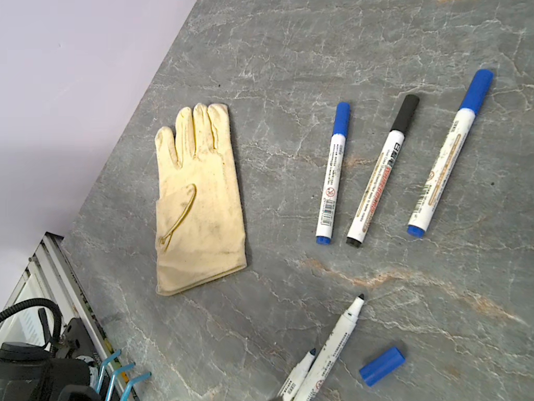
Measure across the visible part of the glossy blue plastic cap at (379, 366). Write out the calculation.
True size ≈ 3.4 cm
Opposite edges: (363, 379), (400, 352)
Size in the image = √((400 − 363)² + (379 − 352)²) = 46 px
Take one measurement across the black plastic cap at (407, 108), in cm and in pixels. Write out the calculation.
True size ≈ 3.4 cm
Opposite edges: (398, 130), (413, 94)
Size in the image = √((413 − 398)² + (130 − 94)²) = 39 px
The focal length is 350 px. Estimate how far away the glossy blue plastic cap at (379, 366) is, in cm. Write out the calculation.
Distance from the camera = focal length × true size / size in the image = 350 × 3.4 / 46 = 25.9 cm
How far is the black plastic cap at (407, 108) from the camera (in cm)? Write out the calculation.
Distance from the camera = focal length × true size / size in the image = 350 × 3.4 / 39 = 30.5 cm
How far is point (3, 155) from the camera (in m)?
0.560
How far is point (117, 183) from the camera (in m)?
0.579
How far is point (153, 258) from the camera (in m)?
0.474
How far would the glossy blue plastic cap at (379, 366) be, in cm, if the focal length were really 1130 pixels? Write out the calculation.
Distance from the camera = focal length × true size / size in the image = 1130 × 3.4 / 46 = 83.5 cm
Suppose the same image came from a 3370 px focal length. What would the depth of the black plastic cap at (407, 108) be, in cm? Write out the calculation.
Distance from the camera = focal length × true size / size in the image = 3370 × 3.4 / 39 = 293.8 cm
